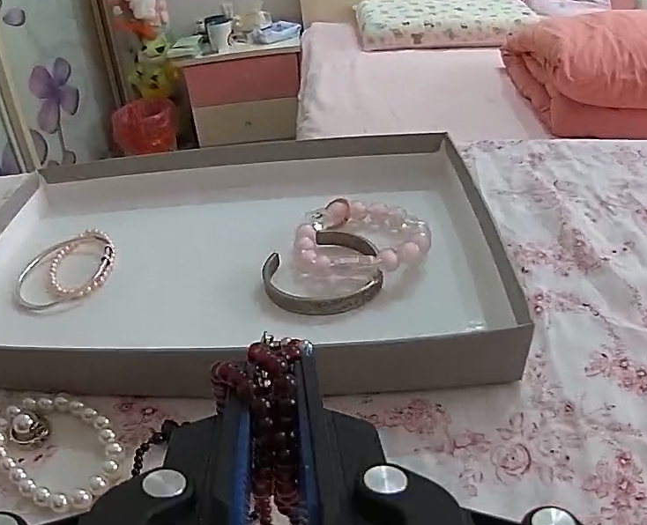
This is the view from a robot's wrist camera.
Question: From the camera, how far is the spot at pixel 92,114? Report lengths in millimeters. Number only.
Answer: 2070

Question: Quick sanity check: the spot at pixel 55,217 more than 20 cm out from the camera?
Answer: Yes

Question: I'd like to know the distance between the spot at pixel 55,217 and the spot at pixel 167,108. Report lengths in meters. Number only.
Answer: 1.814

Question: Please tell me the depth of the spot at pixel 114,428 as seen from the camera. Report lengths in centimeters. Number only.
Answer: 23.1

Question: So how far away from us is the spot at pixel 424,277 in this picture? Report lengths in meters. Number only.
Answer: 0.302

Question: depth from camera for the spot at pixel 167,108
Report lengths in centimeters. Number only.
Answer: 206.4

